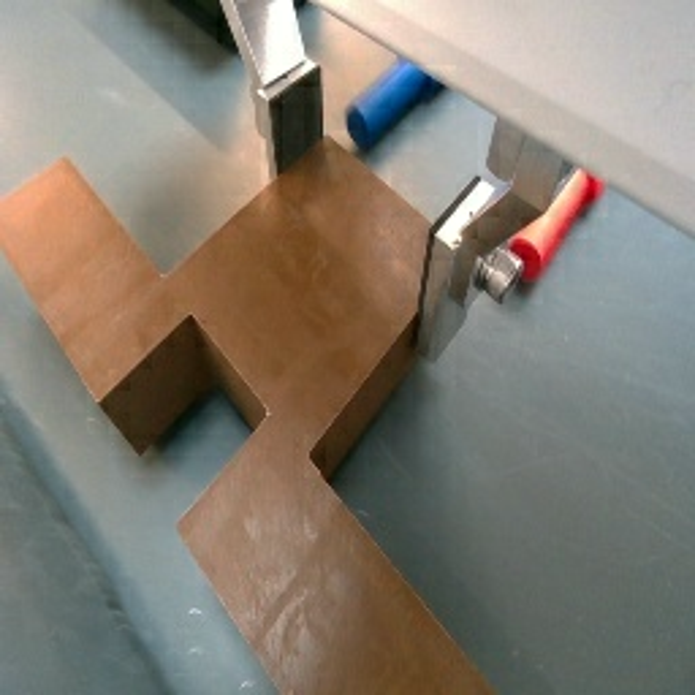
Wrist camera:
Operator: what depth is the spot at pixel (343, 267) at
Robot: 5.4 inches
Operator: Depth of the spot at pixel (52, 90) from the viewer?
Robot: 8.6 inches
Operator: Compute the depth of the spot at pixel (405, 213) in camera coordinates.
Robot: 5.8 inches
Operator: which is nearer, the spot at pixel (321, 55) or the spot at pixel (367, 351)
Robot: the spot at pixel (367, 351)
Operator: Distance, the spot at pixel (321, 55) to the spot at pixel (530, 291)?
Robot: 5.9 inches
